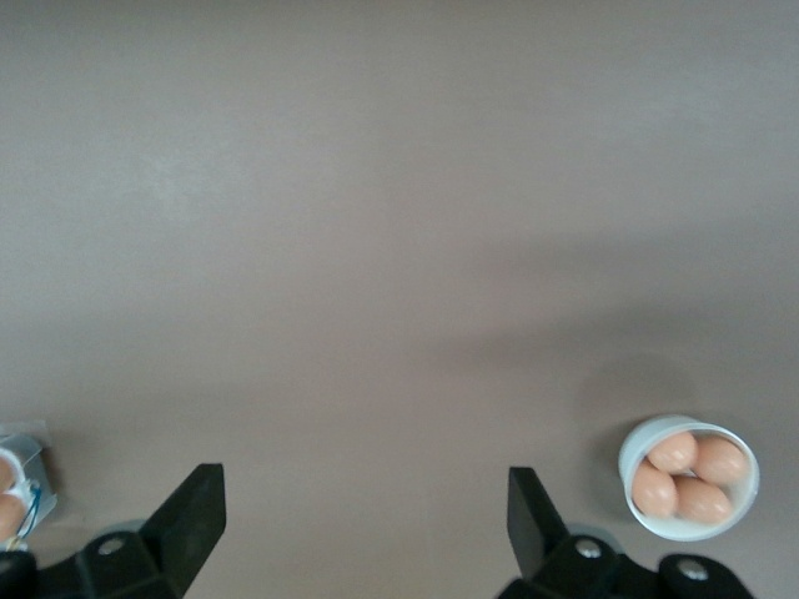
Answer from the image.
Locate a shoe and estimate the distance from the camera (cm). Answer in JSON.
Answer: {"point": null, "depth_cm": null}
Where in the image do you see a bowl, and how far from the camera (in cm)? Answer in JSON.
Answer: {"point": [689, 478], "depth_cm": 45}
